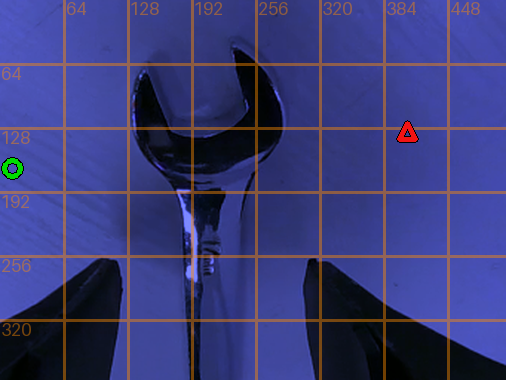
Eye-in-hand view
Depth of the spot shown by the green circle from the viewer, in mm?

136 mm

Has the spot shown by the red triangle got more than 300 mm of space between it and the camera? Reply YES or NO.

NO

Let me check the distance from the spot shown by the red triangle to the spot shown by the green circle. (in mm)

94 mm

